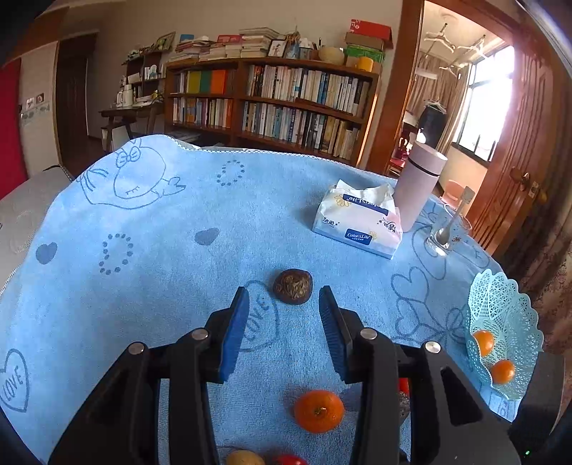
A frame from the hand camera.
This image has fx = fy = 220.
please estimate depth for the small dark brown fruit at [292, 287]
I need it in m. Roughly is fine. Use a full sentence. The camera is separated from the small dark brown fruit at [292, 287] by 0.22 m.
Which is the more faraway one, the point at [225, 409] or the point at [264, 123]? Use a full sentence. Between the point at [225, 409] and the point at [264, 123], the object deeper in the scene is the point at [264, 123].
Tell me the distance from the viewpoint to the point at [374, 112]. I need it in m. Roughly is fine. Use a full sentence. The depth of the point at [374, 112] is 1.08 m.
